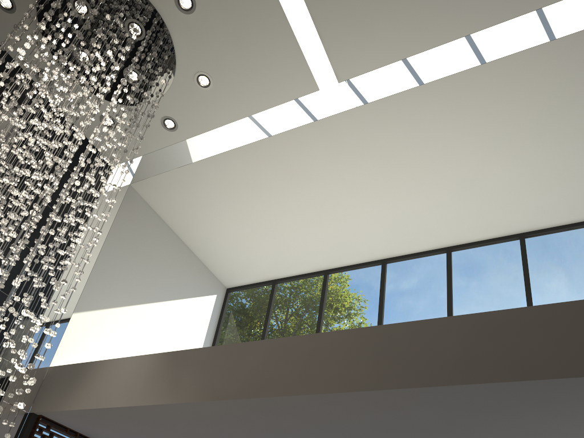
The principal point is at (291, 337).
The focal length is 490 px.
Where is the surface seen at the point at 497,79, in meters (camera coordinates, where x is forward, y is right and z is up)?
(4.47, 1.87, 2.34)

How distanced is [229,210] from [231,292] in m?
1.77

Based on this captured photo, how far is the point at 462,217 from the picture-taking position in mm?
5950

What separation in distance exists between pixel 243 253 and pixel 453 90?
3.54 metres

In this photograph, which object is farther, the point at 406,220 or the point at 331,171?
the point at 406,220

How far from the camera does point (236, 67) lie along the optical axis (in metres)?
4.73

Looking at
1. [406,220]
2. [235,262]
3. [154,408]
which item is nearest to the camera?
[154,408]

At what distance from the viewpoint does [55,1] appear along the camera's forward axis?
14.0ft

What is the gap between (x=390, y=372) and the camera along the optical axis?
126 inches

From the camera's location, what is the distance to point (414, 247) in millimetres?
6529

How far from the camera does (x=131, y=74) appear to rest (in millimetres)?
4771

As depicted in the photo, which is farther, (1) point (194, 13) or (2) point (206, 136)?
(2) point (206, 136)

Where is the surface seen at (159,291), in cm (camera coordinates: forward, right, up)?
(657, -176, 61)

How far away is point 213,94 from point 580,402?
4.35 metres

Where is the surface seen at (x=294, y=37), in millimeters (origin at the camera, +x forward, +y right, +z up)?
(4413, 23, 2690)

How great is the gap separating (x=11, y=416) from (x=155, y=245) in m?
2.92

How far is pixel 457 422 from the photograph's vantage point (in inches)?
134

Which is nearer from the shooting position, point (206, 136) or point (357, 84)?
point (357, 84)

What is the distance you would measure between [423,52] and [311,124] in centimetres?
128

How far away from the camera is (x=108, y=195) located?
5935 millimetres

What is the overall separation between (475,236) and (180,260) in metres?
3.99

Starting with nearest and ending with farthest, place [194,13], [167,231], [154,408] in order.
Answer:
[154,408]
[194,13]
[167,231]

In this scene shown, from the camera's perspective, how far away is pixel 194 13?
436 cm
